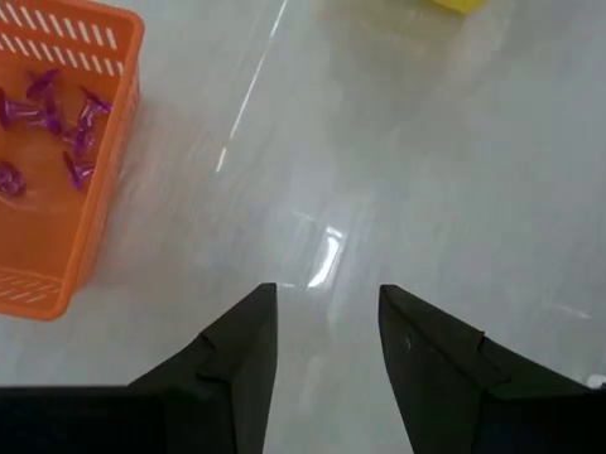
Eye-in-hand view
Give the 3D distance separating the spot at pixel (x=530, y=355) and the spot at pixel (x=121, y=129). Roughly 283 millimetres
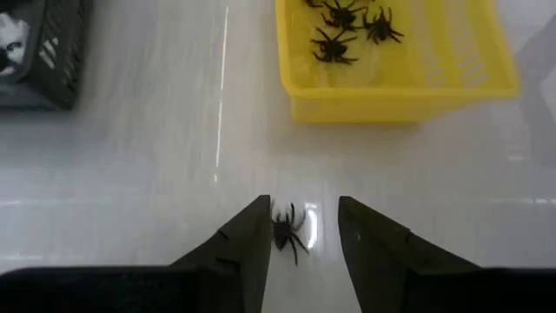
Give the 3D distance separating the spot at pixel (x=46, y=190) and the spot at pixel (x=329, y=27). Roughly 201 millimetres
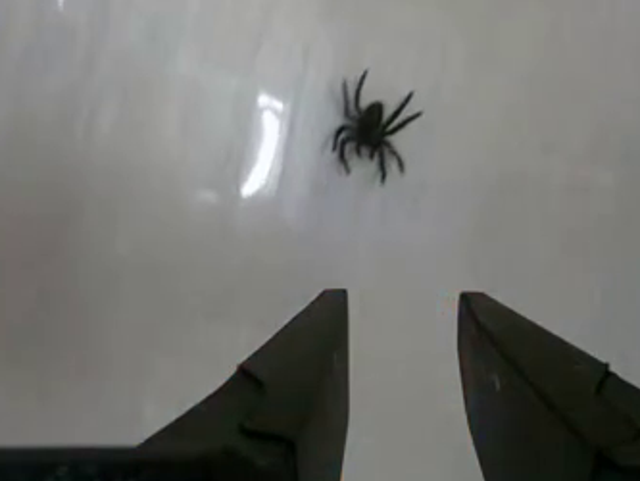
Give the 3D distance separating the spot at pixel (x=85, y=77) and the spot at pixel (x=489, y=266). Roughly 144 millimetres
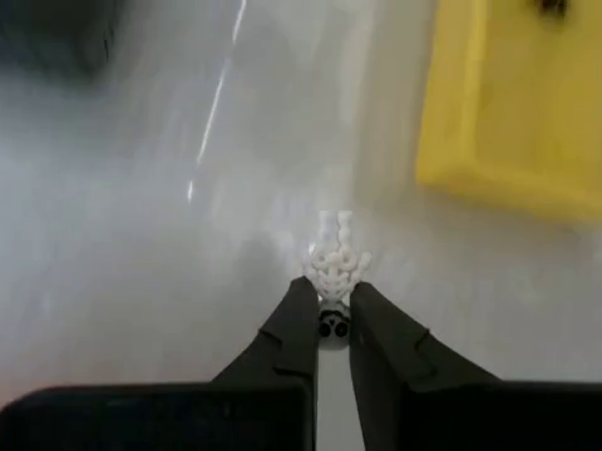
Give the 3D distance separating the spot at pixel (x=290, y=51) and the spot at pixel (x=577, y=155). Roughly 141 millimetres
